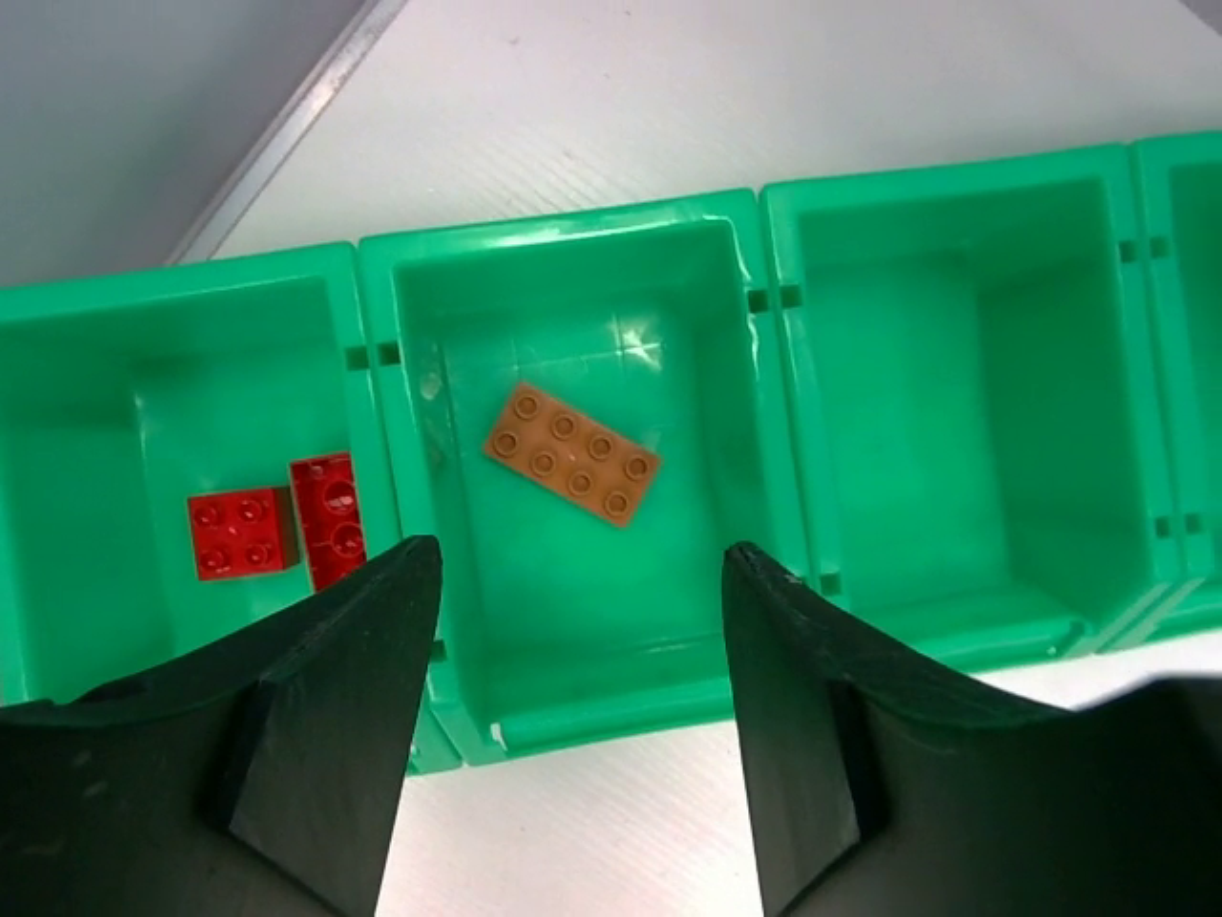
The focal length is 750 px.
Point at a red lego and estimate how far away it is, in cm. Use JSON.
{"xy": [243, 535], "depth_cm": 27.2}
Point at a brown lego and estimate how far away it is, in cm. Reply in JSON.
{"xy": [541, 438], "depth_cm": 28.7}
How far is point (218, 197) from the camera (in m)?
0.298
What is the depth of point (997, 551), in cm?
30.9
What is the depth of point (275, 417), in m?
0.289
